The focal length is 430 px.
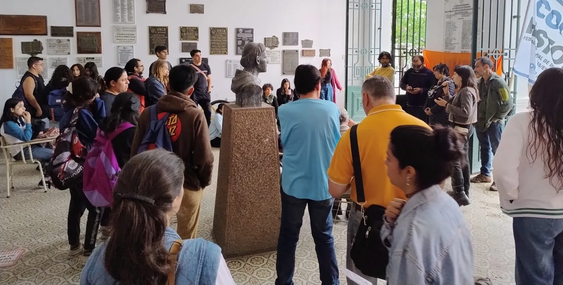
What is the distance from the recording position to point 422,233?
1176mm

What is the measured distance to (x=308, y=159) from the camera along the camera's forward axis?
7.54ft

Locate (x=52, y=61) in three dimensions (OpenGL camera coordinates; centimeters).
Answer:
(-364, 130, -684)

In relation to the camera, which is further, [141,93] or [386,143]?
[141,93]

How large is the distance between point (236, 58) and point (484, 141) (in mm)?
4679

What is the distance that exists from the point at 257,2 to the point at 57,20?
11.1 feet

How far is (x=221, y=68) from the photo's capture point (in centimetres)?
789

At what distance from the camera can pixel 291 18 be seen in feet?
27.0

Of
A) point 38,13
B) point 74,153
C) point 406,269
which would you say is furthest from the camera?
point 38,13

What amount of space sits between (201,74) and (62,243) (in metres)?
3.42

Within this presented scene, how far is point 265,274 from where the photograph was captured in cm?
287

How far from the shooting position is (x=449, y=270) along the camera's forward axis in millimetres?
1182

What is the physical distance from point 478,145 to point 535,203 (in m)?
3.53

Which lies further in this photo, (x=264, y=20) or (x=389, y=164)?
(x=264, y=20)

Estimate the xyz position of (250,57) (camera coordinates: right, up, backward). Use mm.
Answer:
(-217, 590, -2994)

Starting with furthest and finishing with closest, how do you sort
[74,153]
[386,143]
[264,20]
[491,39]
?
[264,20] > [491,39] > [74,153] > [386,143]

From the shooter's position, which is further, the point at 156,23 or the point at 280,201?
the point at 156,23

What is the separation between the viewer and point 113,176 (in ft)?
8.96

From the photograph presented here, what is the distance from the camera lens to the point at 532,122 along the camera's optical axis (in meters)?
1.84

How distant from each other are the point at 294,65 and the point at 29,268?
6.26 m

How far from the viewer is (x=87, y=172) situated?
2.79 m

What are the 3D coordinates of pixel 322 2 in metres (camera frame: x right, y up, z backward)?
(0.82, 2.75, -8.47)

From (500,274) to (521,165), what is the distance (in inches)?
50.9
